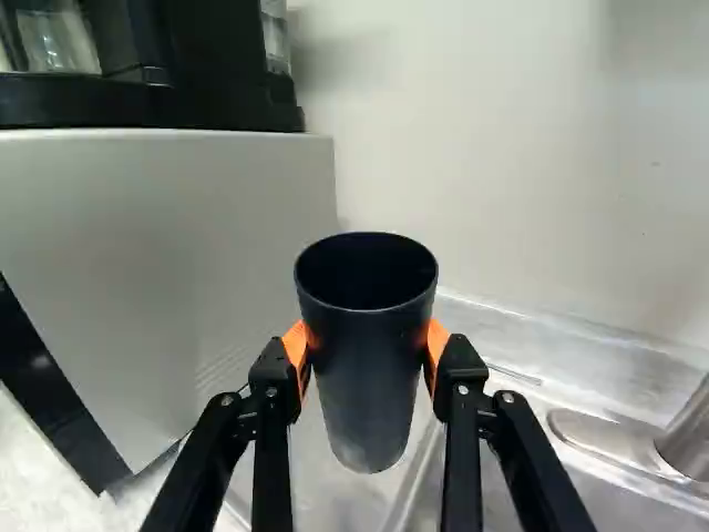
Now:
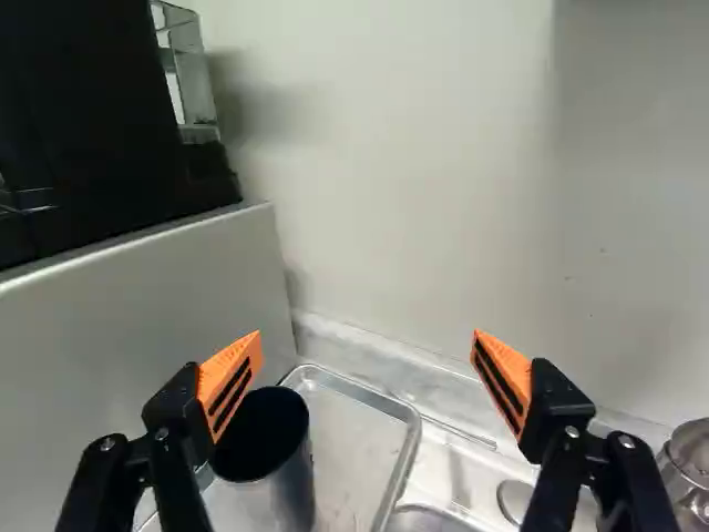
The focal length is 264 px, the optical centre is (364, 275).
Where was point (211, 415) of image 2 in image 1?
on the gripper
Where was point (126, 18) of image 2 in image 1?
out of view
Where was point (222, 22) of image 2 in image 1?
out of view
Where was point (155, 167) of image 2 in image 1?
[244, 79]
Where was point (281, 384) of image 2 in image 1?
hidden
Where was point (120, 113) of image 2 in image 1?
[223, 22]
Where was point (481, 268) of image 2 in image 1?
[531, 195]
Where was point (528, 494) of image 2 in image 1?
[580, 422]
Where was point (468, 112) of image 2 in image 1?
[523, 37]
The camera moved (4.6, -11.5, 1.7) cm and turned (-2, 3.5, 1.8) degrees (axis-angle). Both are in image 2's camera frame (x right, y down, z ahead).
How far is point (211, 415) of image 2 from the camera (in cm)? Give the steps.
Same point in image 1: it moves with the camera, so can't triangulate
Depth by eye ≈ 11.9 cm
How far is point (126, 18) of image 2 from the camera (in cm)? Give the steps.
Same point in image 1: out of view, so can't triangulate
Depth by eye ≈ 20.3 cm
